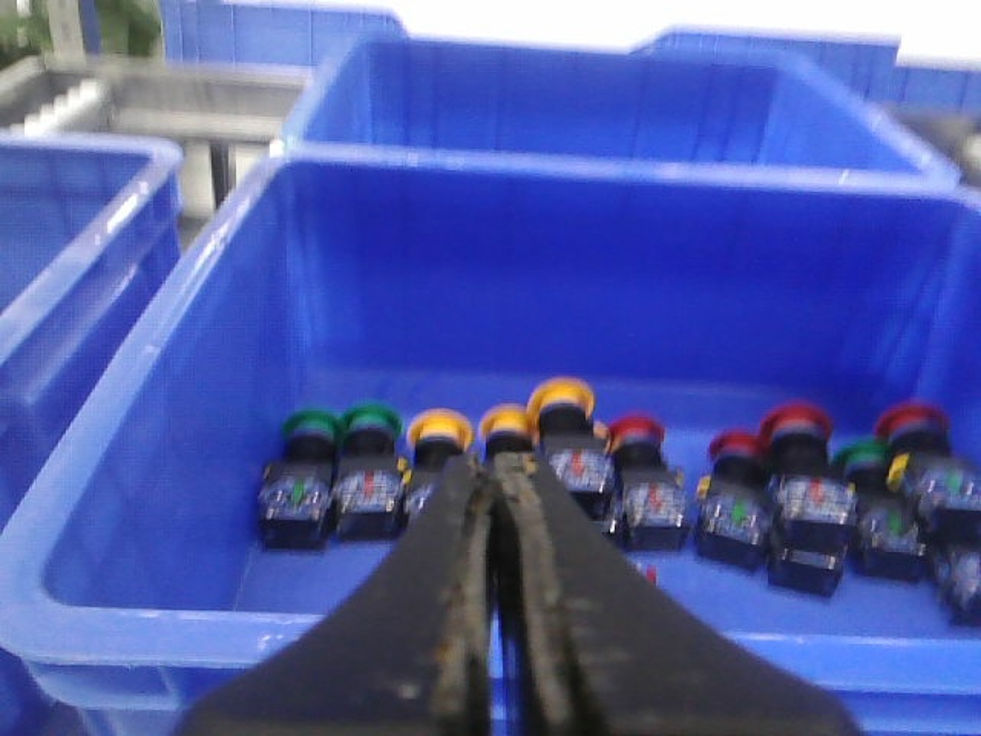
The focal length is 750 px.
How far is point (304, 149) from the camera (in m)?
0.453
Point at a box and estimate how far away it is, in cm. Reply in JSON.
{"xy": [761, 111], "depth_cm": 73.4}
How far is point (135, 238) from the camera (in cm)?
38.6
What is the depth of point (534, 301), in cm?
49.7
